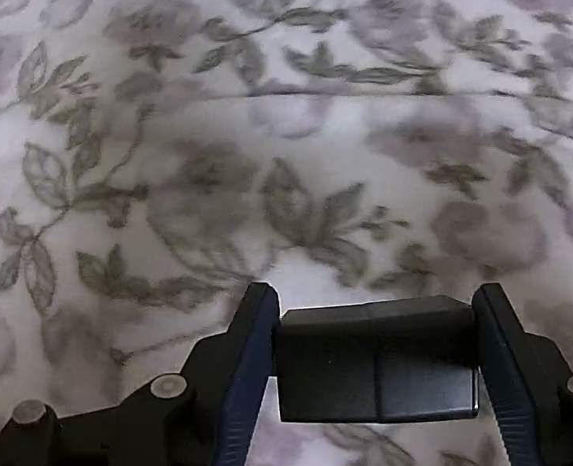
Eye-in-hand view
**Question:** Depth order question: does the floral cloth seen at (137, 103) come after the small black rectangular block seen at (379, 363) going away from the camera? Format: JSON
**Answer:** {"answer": true}

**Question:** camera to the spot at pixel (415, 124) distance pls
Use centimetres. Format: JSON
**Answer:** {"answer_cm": 27.1}

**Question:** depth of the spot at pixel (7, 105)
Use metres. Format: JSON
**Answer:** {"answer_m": 0.287}

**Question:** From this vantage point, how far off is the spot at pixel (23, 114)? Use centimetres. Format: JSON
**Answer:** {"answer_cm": 28.0}

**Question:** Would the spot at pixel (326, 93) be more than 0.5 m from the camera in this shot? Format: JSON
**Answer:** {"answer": false}

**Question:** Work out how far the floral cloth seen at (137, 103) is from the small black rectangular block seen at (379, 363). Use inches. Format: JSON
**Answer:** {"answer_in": 9.2}

